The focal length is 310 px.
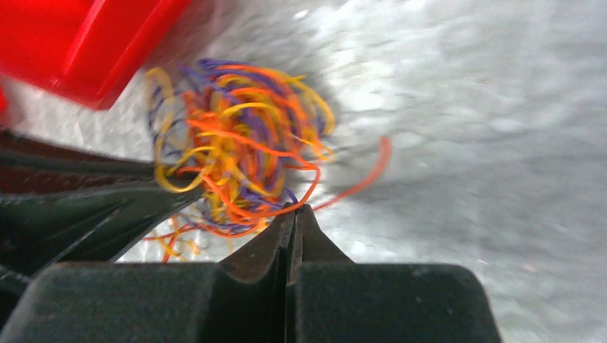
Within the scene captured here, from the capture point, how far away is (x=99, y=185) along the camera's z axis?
0.135 m

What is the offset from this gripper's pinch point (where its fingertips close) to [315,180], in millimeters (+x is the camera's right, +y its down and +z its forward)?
(9, -13, 17)

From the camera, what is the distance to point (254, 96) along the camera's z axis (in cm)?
15.0

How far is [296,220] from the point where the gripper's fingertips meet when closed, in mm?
33

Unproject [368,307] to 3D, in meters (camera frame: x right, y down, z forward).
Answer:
(0.006, 0.013, 0.030)

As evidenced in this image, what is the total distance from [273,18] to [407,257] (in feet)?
0.448

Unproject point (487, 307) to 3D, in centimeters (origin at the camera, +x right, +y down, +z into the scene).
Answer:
(1.8, 1.4, 3.1)

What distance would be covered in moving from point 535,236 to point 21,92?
38.7cm

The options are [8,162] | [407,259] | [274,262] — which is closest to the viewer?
[274,262]

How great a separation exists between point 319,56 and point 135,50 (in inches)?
3.62

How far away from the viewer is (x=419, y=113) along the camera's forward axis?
13.5 centimetres

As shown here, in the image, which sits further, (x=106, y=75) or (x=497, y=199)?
(x=106, y=75)

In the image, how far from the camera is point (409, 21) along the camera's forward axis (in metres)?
0.126

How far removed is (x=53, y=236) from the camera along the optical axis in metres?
0.140

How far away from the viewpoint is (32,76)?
15.7 centimetres

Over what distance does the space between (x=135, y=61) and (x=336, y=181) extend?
0.122m

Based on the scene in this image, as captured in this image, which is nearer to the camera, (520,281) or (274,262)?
(274,262)

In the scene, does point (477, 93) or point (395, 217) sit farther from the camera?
point (395, 217)

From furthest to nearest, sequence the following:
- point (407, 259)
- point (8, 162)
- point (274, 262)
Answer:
point (407, 259) → point (8, 162) → point (274, 262)

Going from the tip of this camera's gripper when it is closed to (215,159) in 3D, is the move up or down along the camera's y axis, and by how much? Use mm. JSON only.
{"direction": "up", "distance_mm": 24}

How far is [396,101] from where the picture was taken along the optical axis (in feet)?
0.451

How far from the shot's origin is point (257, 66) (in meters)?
0.162

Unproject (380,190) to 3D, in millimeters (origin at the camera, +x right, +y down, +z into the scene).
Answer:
(35, 10, 153)

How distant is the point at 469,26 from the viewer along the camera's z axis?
0.118 m

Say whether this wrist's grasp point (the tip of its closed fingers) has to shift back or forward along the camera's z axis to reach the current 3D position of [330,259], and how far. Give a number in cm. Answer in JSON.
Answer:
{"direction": "back", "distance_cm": 6.9}

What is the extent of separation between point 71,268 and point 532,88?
0.143m

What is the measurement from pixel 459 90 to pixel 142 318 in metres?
0.132
